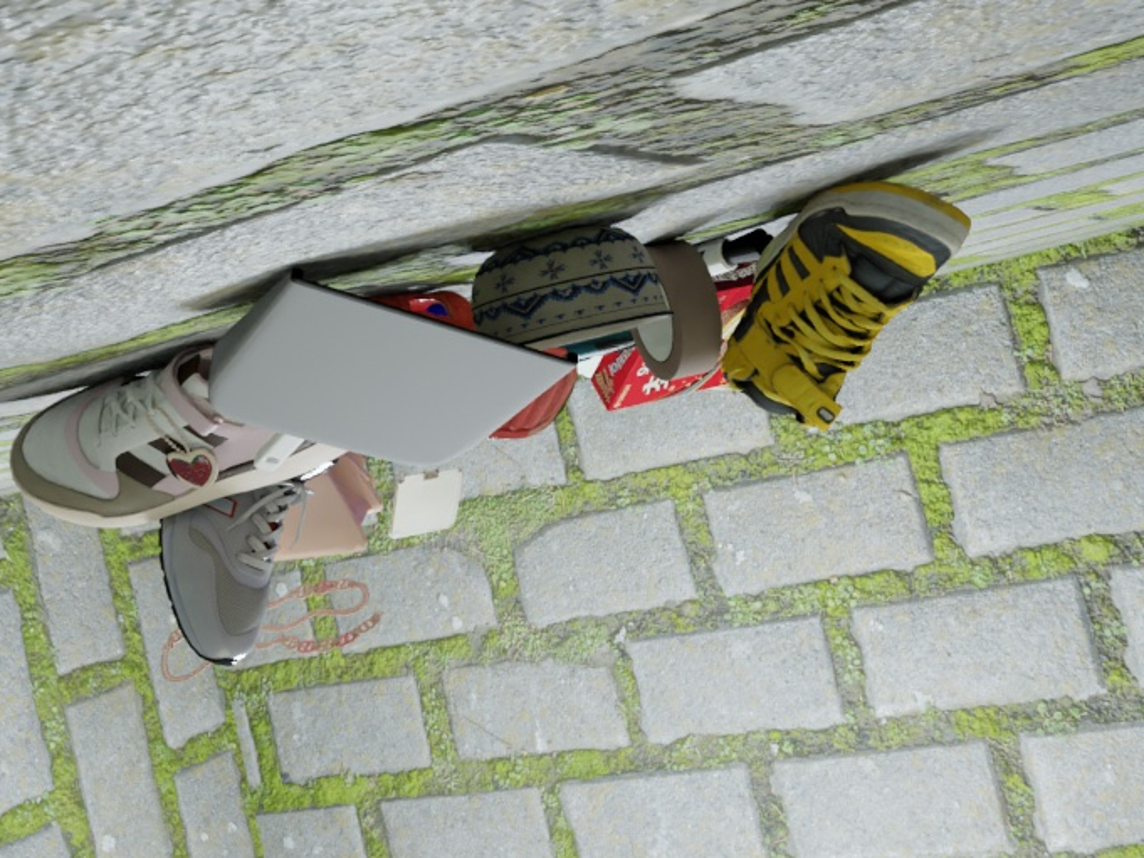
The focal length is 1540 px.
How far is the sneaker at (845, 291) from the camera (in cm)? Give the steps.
Edge pixels: (912, 187), (755, 402)
Real size across the line of sight ~ 17.1 cm
Size in the image = sqrt((912 - 755)**2 + (402 - 187)**2) = 266 px
Distance = focal length * real size / size in the image = 1540 * 17.1 / 266 = 99.0 cm
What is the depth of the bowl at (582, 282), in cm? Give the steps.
Edge pixels: (473, 318), (659, 273)
Real size across the line of sight ~ 10.8 cm
Size in the image = sqrt((659 - 473)**2 + (318 - 273)**2) = 191 px
Distance = focal length * real size / size in the image = 1540 * 10.8 / 191 = 87.1 cm
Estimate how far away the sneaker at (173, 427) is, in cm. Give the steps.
Edge pixels: (11, 469), (342, 452)
Real size across the line of sight ~ 23.1 cm
Size in the image = sqrt((342 - 11)**2 + (469 - 452)**2) = 331 px
Distance = focal length * real size / size in the image = 1540 * 23.1 / 331 = 107.5 cm
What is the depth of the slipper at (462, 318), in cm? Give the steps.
Edge pixels: (375, 299), (553, 421)
Real size across the line of sight ~ 14.5 cm
Size in the image = sqrt((553 - 375)**2 + (421 - 299)**2) = 216 px
Distance = focal length * real size / size in the image = 1540 * 14.5 / 216 = 103.4 cm
